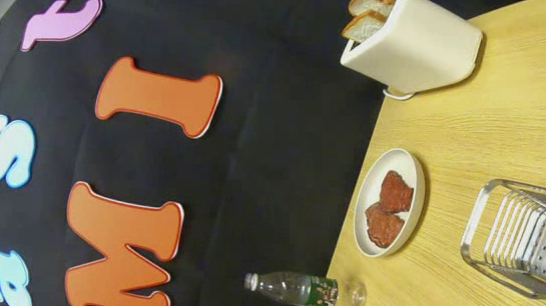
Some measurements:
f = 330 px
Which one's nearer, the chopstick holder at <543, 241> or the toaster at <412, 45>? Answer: The chopstick holder
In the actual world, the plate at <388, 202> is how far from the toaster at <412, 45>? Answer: Approx. 31.5 centimetres
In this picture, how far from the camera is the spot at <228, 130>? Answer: Approx. 71.1 centimetres
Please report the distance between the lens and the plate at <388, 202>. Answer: Approx. 53.9 centimetres
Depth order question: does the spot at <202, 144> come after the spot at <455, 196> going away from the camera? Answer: Yes
